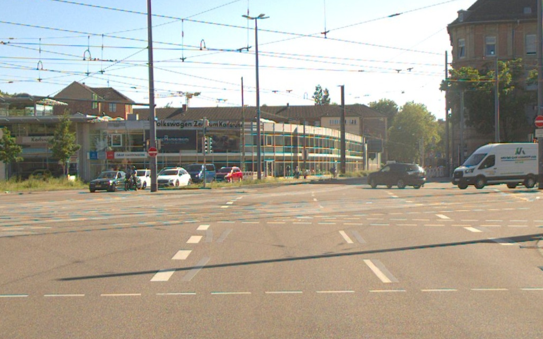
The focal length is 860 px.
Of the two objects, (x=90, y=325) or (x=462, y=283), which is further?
(x=462, y=283)

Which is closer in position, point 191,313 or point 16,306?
point 191,313

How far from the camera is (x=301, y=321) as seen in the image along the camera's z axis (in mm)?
8901

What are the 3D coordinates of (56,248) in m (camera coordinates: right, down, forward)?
(-4.19, 1.46, 16.77)

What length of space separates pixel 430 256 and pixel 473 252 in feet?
4.02

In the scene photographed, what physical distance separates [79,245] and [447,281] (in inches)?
323

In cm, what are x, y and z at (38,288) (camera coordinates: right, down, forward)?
(-310, 150, 1145)

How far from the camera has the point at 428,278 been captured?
494 inches

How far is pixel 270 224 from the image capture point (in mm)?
22476

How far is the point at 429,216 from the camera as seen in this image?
25617 mm

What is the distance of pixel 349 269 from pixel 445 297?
301 centimetres

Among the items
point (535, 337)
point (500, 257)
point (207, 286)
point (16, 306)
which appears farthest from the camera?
point (500, 257)

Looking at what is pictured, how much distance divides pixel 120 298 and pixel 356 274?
12.9 feet

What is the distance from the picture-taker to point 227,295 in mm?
10847

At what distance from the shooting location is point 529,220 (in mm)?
24165

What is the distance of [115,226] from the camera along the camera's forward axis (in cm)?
2183

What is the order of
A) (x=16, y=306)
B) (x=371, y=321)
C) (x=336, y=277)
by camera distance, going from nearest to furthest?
(x=371, y=321) < (x=16, y=306) < (x=336, y=277)

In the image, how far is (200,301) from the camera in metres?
10.2

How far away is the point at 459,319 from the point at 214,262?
20.7 ft

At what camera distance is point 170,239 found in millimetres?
18531

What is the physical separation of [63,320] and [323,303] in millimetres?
3021

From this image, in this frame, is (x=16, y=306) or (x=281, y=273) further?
(x=281, y=273)

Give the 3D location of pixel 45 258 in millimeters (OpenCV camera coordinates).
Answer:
(-3957, 1489, 15066)
